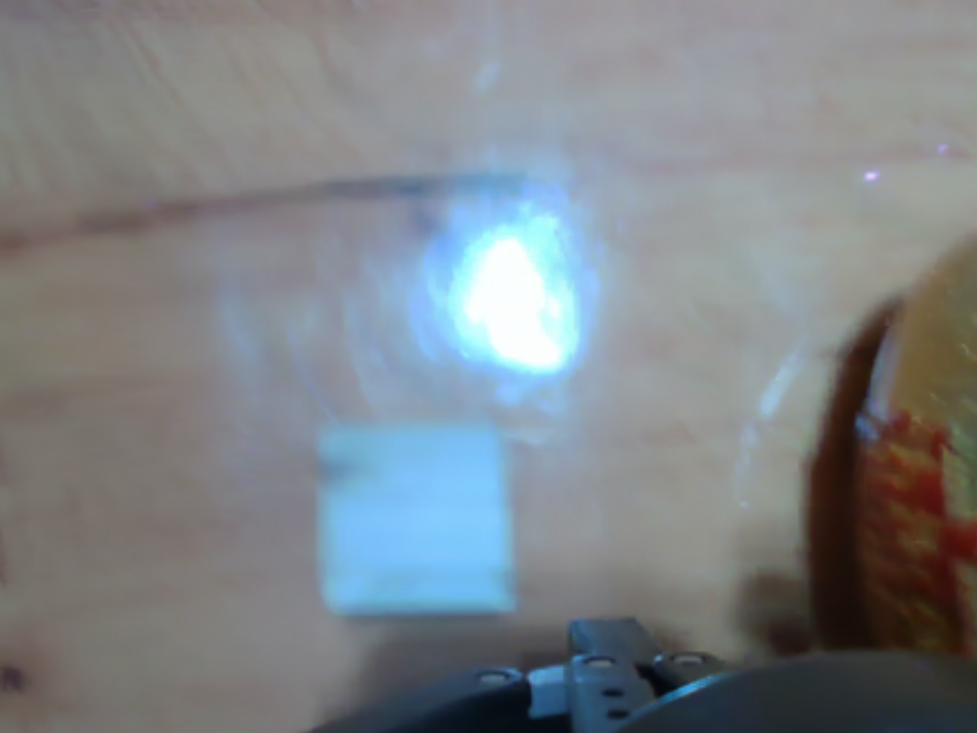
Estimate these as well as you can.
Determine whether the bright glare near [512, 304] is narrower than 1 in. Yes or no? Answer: no
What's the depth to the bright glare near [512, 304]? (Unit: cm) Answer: 32.8
